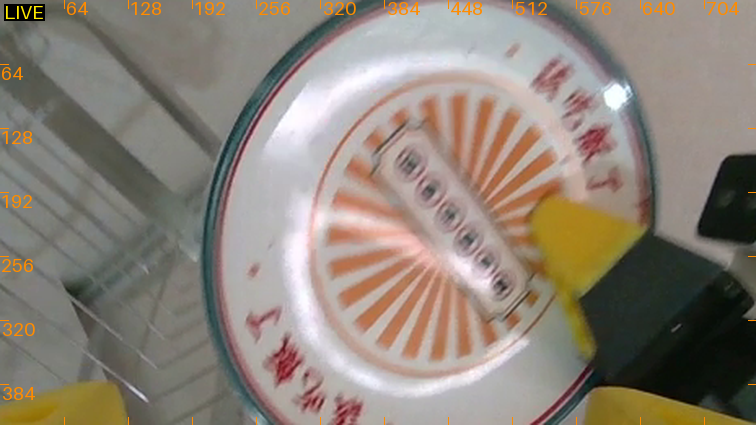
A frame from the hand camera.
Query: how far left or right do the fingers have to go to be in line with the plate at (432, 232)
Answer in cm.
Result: Right: 2.7 centimetres
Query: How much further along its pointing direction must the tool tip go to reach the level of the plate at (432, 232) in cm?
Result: Approximately 13.3 centimetres
